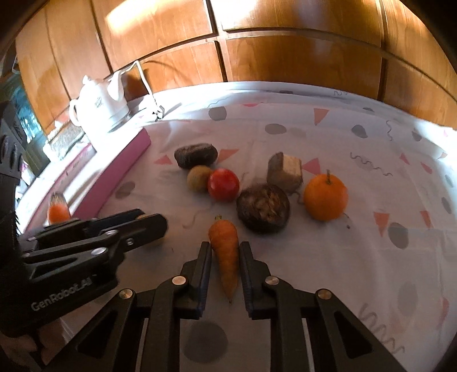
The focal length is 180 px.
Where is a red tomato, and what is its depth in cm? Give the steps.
Position in the image: (222, 181)
Edges: (221, 201), (225, 168)
Size in the image = sqrt((225 - 221)^2 + (201 - 168)^2) = 33 px
Real size ≈ 2.9 cm
Depth = focal length * real size / size in the image = 180 * 2.9 / 33 = 15.8 cm
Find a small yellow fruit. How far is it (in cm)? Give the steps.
Position in the image: (199, 174)
Edges: (195, 190), (202, 165)
Size in the image = sqrt((202 - 195)^2 + (190 - 165)^2) = 26 px
Real size ≈ 2.5 cm
Depth = focal length * real size / size in the image = 180 * 2.5 / 26 = 17.3 cm
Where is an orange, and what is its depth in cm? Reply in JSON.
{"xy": [326, 194], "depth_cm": 11.6}
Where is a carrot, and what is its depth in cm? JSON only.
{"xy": [222, 234], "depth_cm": 11.9}
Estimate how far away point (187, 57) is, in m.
0.323
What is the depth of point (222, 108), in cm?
25.7
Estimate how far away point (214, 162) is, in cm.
20.0
